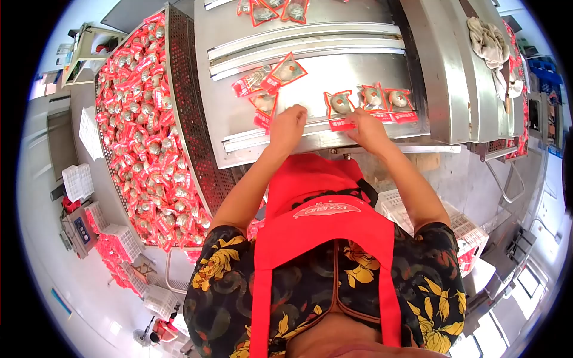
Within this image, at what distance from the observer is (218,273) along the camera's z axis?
0.22 meters

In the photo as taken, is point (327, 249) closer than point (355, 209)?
Yes

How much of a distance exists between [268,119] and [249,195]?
0.21 metres

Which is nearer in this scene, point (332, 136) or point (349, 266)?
point (349, 266)

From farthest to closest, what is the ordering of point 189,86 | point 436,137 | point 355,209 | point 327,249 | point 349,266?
point 189,86 → point 436,137 → point 355,209 → point 327,249 → point 349,266

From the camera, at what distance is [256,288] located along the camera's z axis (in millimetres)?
193

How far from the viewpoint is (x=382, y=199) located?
56.33 inches

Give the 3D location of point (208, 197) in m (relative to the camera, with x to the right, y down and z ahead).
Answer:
(-0.354, 0.098, 0.661)

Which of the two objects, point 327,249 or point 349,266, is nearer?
point 349,266

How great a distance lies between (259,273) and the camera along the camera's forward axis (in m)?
0.21

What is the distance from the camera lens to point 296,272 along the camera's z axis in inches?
8.39

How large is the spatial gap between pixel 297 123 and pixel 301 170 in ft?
0.80

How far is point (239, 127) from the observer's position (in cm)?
55.2

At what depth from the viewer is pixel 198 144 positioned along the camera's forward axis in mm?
648

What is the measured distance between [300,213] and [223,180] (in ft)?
2.09

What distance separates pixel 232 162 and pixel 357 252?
474mm

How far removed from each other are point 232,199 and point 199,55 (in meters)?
0.50

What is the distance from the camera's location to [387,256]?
21.4 cm

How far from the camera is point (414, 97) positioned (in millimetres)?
495

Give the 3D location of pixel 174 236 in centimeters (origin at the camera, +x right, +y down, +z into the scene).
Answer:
(-61.4, 31.9, 72.3)

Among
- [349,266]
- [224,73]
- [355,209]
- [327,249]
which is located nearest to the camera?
[349,266]

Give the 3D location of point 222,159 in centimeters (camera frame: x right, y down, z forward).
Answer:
(-25.0, -4.5, 57.0)

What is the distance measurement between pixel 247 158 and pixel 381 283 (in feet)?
1.65
